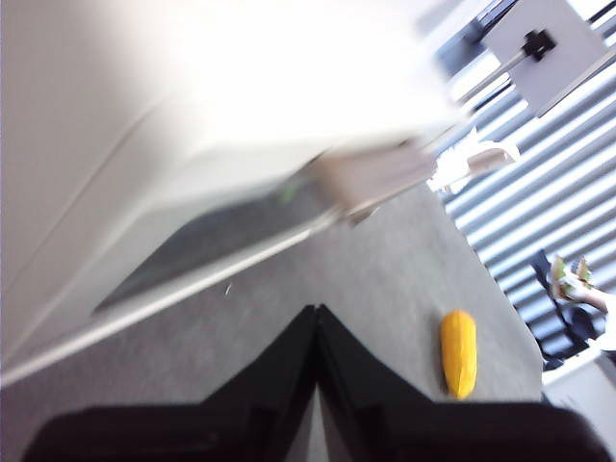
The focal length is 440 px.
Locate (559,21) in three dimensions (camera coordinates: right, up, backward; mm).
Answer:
(616, 530, -1104)

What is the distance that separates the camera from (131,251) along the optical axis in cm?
14.5

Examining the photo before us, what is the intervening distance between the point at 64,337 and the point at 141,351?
8.1cm

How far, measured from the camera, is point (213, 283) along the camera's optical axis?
1.173 ft

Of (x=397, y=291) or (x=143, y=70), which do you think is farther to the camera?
(x=397, y=291)

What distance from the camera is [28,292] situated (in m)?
0.141

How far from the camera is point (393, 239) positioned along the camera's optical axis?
0.666 metres

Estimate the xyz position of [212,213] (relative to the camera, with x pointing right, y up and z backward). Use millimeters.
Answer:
(-39, 7, -166)

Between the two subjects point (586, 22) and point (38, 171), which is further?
point (586, 22)

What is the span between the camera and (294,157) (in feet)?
0.517

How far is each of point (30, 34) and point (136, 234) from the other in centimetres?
5.6

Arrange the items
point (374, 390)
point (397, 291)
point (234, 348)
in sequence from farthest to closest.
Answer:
point (397, 291), point (234, 348), point (374, 390)

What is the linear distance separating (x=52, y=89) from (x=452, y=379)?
21.02 inches

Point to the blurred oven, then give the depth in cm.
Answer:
(241,143), 11.3 cm

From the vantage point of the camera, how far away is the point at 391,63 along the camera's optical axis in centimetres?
26.6

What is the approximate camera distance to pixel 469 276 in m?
0.816

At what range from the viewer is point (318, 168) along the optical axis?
18.2 centimetres

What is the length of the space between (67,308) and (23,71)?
90mm
